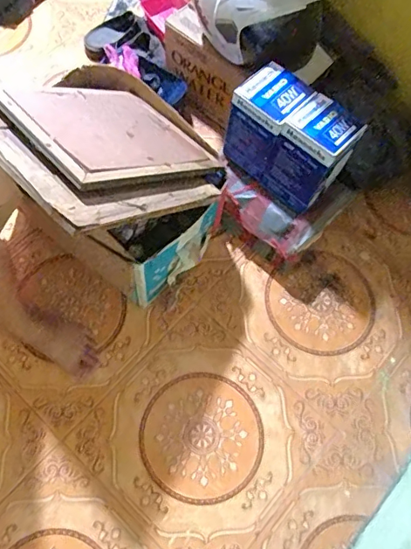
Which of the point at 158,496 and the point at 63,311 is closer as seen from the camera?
the point at 158,496

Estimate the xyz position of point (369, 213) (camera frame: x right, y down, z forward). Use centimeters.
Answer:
(41.0, -15.3, 125.1)

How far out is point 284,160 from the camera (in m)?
1.00

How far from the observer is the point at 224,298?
113.9cm

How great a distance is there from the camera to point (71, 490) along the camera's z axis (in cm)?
97.1

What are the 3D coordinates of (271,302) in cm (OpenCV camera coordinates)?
(15.1, 6.4, 114.2)

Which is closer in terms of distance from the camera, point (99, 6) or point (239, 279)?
point (239, 279)

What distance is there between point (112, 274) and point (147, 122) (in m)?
0.35

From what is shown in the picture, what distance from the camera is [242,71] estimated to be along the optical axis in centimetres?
112.5

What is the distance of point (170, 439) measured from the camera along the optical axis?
1.03m

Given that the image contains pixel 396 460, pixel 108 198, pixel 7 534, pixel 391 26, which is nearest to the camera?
pixel 108 198

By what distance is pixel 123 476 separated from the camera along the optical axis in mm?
993

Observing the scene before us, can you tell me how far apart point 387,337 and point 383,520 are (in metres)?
0.38

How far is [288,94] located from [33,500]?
0.93 m

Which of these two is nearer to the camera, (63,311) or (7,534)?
(7,534)

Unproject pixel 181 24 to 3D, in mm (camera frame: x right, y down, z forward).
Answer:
(-57, -599, 1168)

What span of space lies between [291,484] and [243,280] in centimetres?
44.0

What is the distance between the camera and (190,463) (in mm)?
1009

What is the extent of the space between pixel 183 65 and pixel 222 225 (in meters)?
0.43

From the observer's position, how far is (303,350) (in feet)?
3.61

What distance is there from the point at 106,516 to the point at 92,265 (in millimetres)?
514

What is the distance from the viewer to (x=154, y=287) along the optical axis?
3.361 feet

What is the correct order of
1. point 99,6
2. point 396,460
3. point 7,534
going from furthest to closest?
point 99,6 > point 396,460 > point 7,534
